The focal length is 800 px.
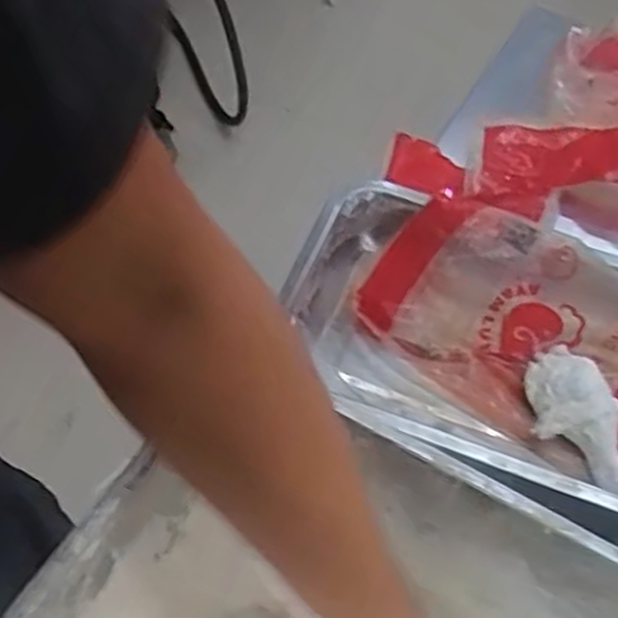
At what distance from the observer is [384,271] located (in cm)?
61.5

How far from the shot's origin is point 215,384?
0.331 m

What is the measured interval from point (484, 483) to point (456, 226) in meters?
0.263

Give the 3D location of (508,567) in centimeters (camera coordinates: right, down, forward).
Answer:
(11.3, 14.7, 43.1)

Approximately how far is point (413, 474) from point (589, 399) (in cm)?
19.9

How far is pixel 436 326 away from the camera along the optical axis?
2.038ft

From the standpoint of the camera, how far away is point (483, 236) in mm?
604

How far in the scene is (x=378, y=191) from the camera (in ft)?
2.149

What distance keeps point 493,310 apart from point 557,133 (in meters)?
0.205

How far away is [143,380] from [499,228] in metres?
0.357

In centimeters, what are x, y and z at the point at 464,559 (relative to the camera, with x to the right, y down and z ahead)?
(9.2, 14.7, 45.0)

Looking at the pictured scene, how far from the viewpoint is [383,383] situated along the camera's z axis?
23.83 inches

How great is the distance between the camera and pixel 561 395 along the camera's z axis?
0.564 m

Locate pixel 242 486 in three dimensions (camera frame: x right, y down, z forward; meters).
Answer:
(-0.029, 0.080, 0.347)

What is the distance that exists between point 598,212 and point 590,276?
150 mm

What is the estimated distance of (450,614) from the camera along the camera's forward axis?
0.496 meters

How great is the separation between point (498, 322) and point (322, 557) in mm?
318

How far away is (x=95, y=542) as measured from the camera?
37.9 centimetres
